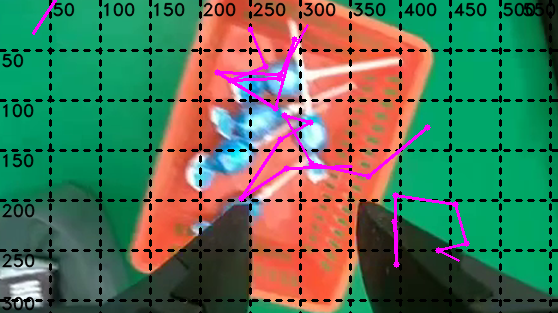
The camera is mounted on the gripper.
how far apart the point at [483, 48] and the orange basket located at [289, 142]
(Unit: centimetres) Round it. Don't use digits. fifteen centimetres
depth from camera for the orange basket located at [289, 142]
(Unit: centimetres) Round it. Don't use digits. twenty-six centimetres
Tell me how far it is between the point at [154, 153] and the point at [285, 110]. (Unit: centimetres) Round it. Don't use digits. eight centimetres
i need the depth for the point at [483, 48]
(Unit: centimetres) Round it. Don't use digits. twenty-eight centimetres
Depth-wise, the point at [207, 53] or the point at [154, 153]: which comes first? the point at [207, 53]
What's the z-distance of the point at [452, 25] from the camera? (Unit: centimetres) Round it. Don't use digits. twenty-seven centimetres
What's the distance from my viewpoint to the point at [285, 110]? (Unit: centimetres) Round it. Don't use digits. twenty-five centimetres
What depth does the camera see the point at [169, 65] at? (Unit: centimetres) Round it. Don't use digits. twenty-four centimetres
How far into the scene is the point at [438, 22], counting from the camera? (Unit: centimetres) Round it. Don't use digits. twenty-seven centimetres
